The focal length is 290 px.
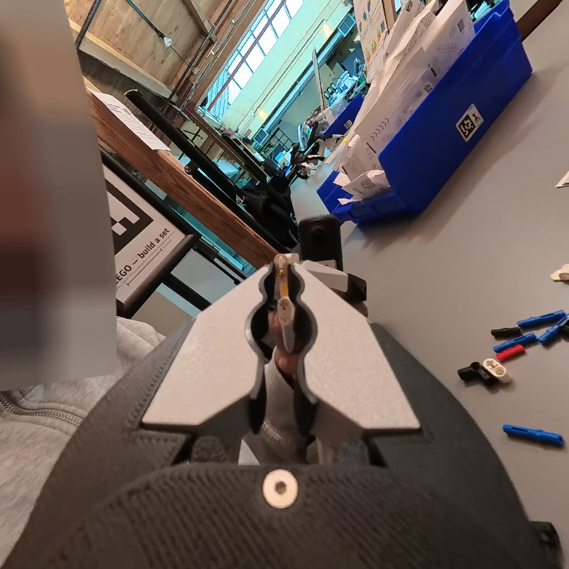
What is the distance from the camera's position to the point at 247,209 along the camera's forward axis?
2221 millimetres

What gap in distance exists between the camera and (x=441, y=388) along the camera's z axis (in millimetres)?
72

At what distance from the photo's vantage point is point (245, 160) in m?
1.456

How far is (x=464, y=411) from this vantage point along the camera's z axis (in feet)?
0.218

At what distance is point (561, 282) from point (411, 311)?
11.3 centimetres

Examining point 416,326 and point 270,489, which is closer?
point 270,489

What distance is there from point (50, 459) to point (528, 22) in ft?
3.005

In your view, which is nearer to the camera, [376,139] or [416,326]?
[416,326]

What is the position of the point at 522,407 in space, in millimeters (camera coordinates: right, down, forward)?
(134, 69, 160)

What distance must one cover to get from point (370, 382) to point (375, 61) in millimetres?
1321

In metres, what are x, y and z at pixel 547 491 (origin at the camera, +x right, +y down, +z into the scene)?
(0.122, 0.096, 0.131)

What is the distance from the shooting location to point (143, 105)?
0.606 m

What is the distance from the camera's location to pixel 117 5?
3.371 metres

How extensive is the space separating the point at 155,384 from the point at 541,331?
0.725ft

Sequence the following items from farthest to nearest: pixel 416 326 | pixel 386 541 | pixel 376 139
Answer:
pixel 376 139, pixel 416 326, pixel 386 541

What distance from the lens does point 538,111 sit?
342 mm

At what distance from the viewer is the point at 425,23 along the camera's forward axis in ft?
1.306

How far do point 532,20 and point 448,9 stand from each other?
293 mm

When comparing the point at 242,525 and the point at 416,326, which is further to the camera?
the point at 416,326

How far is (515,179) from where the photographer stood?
0.963 ft

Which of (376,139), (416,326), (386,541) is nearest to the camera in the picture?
(386,541)

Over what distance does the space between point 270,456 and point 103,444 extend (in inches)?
11.05

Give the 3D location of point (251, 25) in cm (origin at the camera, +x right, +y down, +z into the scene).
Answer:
(-57.2, -441.7, 499.9)
